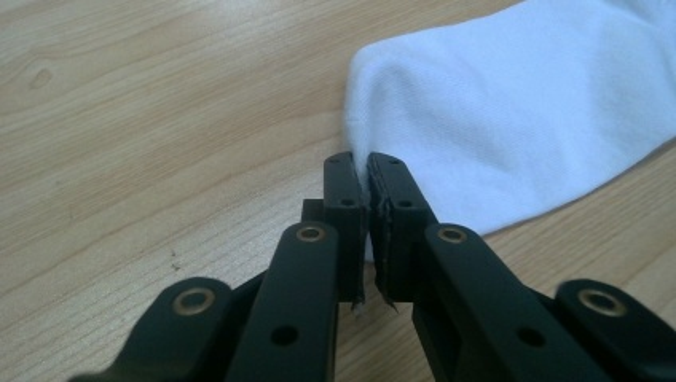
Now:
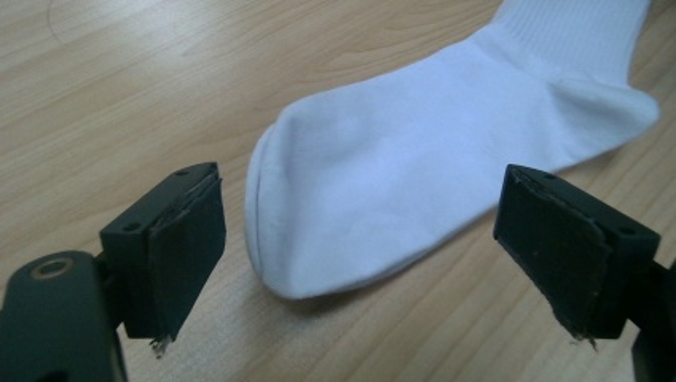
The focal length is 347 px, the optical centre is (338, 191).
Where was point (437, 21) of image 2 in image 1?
out of view
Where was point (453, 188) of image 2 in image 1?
out of view
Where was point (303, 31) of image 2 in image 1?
out of view
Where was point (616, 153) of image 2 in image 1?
out of view
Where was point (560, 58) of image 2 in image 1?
out of view
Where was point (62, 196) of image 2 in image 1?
[281, 88]
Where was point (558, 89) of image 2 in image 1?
out of view
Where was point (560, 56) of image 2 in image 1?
out of view
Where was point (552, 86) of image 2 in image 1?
out of view
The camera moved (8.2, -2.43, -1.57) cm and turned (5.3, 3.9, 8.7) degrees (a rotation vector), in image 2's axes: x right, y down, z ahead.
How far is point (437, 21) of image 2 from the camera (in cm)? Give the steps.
In image 1: out of view, so can't triangulate
Depth by eye ≈ 20.3 cm
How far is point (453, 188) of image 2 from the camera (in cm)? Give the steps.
In image 1: out of view, so can't triangulate
Depth by eye ≈ 14.4 cm
